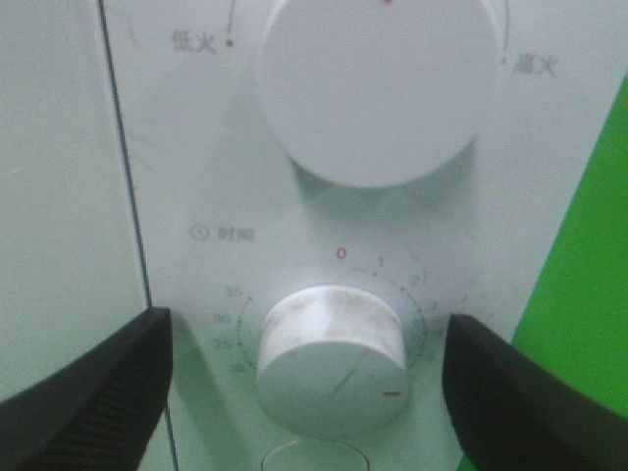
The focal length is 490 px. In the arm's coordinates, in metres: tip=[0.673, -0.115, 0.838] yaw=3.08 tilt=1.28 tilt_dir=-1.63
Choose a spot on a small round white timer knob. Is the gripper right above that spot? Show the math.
Small round white timer knob: at (329, 358)
Going straight down, the gripper lands at: (315, 345)
Error right in the image ≈ 0.003 m
Error up in the image ≈ -0.009 m
Image right, in the arm's axes = (cos(yaw), sin(yaw)) = (cos(3.08), sin(3.08)) = (-0.998, 0.062)
Image up, in the arm's axes = (-sin(yaw), cos(yaw)) = (-0.062, -0.998)
Move = error right * image right + error up * image up = 0.003 * (-0.998, 0.062) + (-0.009) * (-0.062, -0.998) = (-0.002, 0.009) m
New position = tip + move = (0.673, -0.115) + (-0.002, 0.009) = (0.671, -0.106) m
Length of the move = sqrt((-0.002)^2 + 0.009^2) = 0.009 m
Lined up (within 0.02 m)? 0.009 < 0.02, so yes
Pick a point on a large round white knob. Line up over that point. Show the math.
Large round white knob: at (378, 88)
Going straight down, the gripper lands at: (315, 345)
Error right in the image ≈ 0.008 m
Error up in the image ≈ -0.004 m
Image right, in the arm's axes = (cos(yaw), sin(yaw)) = (cos(3.08), sin(3.08)) = (-0.998, 0.062)
Image up, in the arm's axes = (-sin(yaw), cos(yaw)) = (-0.062, -0.998)
Move = error right * image right + error up * image up = 0.008 * (-0.998, 0.062) + (-0.004) * (-0.062, -0.998) = (-0.008, 0.004) m
New position = tip + move = (0.673, -0.115) + (-0.008, 0.004) = (0.665, -0.111) m
Length of the move = sqrt((-0.008)^2 + 0.004^2) = 0.009 m
Lined up before moving (within 0.02 m)? 0.009 < 0.02, so yes
